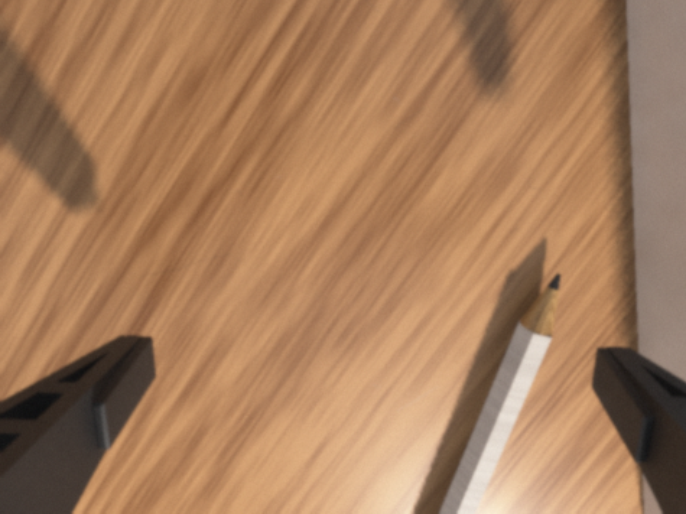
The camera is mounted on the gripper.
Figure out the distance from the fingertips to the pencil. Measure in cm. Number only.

4.9

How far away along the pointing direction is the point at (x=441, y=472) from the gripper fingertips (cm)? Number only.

3.2

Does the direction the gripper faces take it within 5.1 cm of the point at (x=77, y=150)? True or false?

false

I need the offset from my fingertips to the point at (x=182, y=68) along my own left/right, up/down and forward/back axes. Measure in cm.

4.1 left, then 5.8 up, then 2.3 forward

